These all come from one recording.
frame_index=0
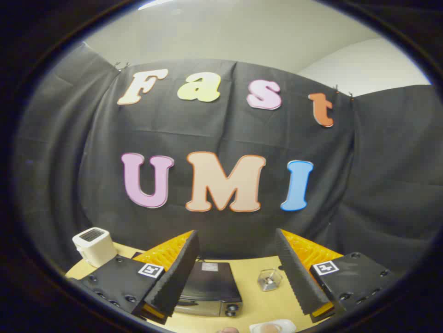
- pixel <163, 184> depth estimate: 27 inches.
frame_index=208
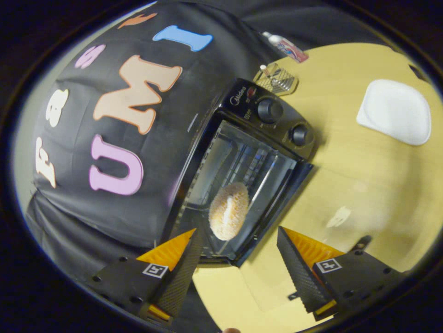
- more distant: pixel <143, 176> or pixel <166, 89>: Pixel <143, 176>.
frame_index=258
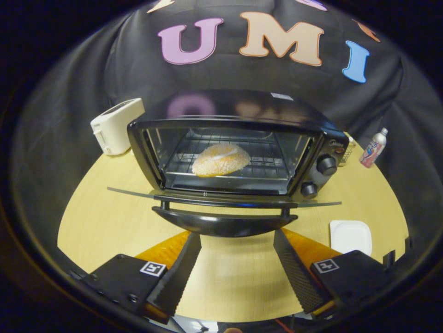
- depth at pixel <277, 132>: 7 inches.
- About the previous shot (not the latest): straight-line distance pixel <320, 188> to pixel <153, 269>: 10 inches.
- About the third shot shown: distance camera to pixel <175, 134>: 13 inches.
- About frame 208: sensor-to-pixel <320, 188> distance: 8 inches.
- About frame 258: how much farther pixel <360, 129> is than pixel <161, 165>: 12 inches.
